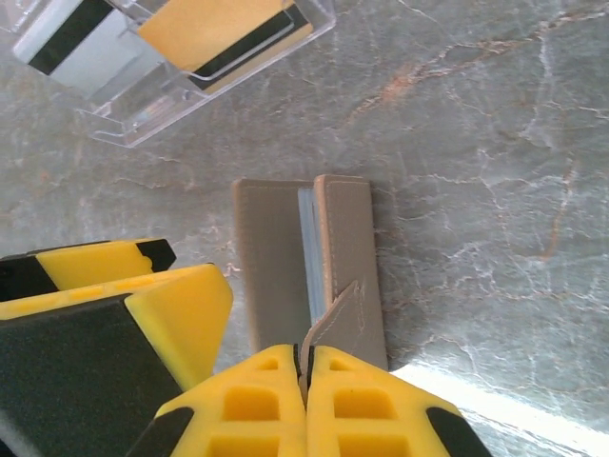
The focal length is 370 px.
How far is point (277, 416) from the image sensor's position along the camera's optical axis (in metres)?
0.067

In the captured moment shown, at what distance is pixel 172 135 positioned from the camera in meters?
0.272

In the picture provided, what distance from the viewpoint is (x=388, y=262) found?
0.626 ft

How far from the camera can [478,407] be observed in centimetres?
17.3

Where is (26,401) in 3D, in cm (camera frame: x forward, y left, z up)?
(7.8, 6.0, -3.7)

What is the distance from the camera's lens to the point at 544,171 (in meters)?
0.152

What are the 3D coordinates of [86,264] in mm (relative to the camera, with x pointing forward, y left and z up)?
(187, 112, -20)

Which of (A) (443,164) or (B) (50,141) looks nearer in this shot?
(A) (443,164)

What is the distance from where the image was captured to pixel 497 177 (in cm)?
16.1

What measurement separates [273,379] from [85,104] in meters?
0.352

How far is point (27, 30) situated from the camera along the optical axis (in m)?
0.226

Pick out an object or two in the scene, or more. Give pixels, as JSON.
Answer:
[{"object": "clear plastic tray", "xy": [124, 124]}, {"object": "card holder", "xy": [276, 257]}]

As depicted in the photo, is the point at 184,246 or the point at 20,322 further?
the point at 184,246

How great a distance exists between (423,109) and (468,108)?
0.020 metres

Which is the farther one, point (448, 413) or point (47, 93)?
point (47, 93)

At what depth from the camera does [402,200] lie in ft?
0.606

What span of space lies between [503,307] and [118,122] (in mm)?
308

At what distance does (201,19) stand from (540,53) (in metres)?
0.164
